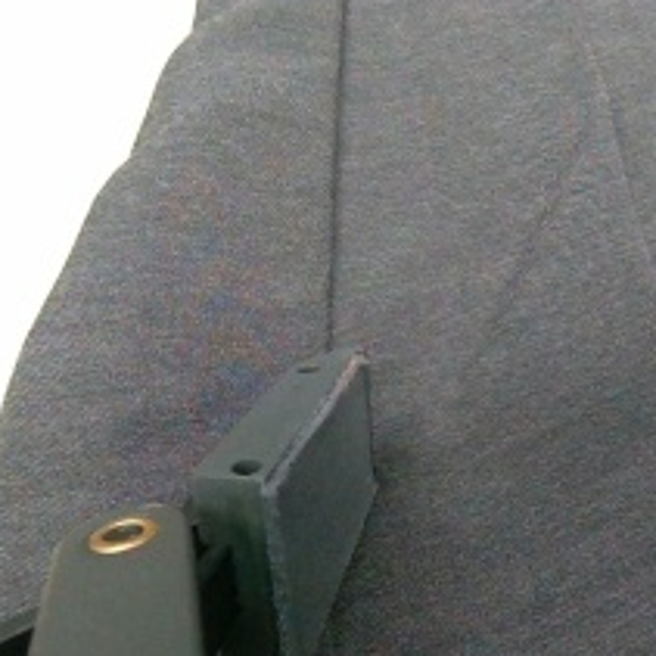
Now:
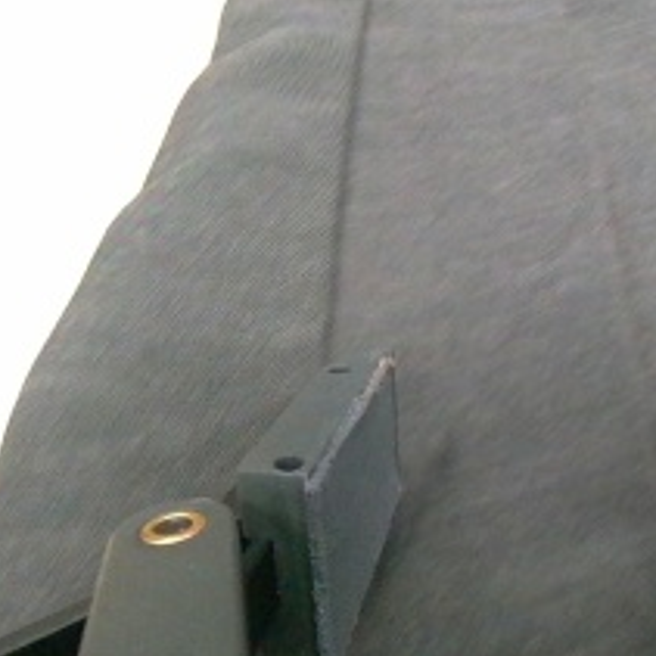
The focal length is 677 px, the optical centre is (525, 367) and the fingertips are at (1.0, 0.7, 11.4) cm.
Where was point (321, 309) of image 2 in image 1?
[322, 264]
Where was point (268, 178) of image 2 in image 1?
[260, 134]
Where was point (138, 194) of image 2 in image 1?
[132, 154]
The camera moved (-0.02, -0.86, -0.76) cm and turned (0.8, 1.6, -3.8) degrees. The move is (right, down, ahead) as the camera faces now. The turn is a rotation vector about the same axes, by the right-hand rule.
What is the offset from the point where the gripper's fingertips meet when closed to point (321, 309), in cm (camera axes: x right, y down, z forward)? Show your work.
Match in image 1: (322, 264)
Lens distortion: small
Without the rotation = (322, 264) rotated by (-0.8, -1.6, 3.8) degrees = (309, 259)
Shift in y = 259 - 309 = -50 px
Pixels from centre = 259 - 367 = -108 px
Depth = (focal length * move down - pixels from centre * move ahead) / shift = (677 * (-0.86) - (-108) * (-0.76)) / (-50) = (-582.22 - 82.08) / (-50) = -664.3 / (-50) = 13.3 cm
Right of the camera = (x - centre x) * depth / focal length = (321 - 525) * 13.3 / 677 = -4.0 cm
Down from the camera = (y - centre y) * depth / focal length = (309 - 367) * 13.3 / 677 = -1.1 cm
From the fingertips = (right, down, depth) - fingertips = (-4.0, -1.1, 13.3) - (1.0, 0.7, 11.4) = (-5.0, -1.8, 1.9) cm
Would the fingertips close on that exact spot? no
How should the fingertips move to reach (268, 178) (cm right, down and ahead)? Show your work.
Match in image 1: (260, 134)
Lens distortion: small
Without the rotation = (260, 134) rotated by (-0.8, -1.6, 3.8) degrees = (255, 124)
Shift in y = 124 - 178 = -54 px
Pixels from centre = 124 - 367 = -243 px
Depth = (focal length * move down - pixels from centre * move ahead) / shift = (677 * (-0.86) - (-243) * (-0.76)) / (-54) = (-582.22 - 184.68) / (-54) = -766.9 / (-54) = 14.2 cm
Right of the camera = (x - centre x) * depth / focal length = (268 - 525) * 14.2 / 677 = -5.4 cm
Down from the camera = (y - centre y) * depth / focal length = (178 - 367) * 14.2 / 677 = -4.0 cm
From the fingertips = (right, down, depth) - fingertips = (-5.4, -4.0, 14.2) - (1.0, 0.7, 11.4) = (-6.4, -4.7, 2.8) cm
Would the fingertips close on that exact spot? no
